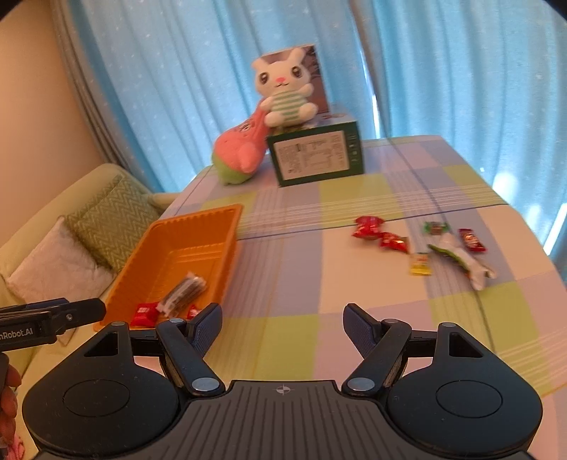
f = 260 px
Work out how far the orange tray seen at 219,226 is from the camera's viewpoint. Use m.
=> Approx. 0.497 m
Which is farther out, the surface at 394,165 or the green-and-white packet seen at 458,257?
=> The surface at 394,165
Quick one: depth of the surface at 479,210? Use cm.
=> Approx. 39.2 cm
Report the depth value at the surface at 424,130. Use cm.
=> Approx. 73.2 cm
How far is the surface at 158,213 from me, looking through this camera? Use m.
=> Approx. 1.292 m
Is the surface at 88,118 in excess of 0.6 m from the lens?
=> Yes
